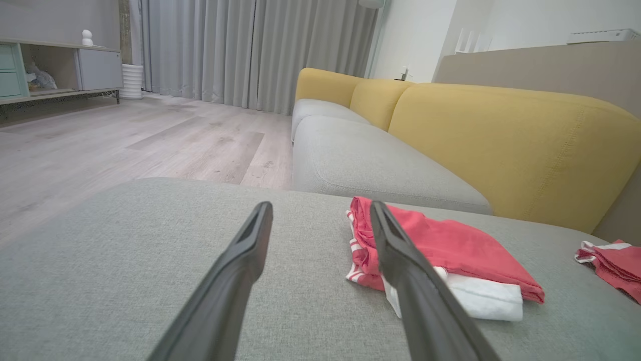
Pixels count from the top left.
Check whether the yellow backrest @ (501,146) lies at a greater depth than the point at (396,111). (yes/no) no
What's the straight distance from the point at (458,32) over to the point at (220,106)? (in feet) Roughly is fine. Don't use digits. nine feet
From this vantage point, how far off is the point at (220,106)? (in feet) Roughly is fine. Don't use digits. eleven feet
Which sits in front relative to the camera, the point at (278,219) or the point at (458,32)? the point at (278,219)
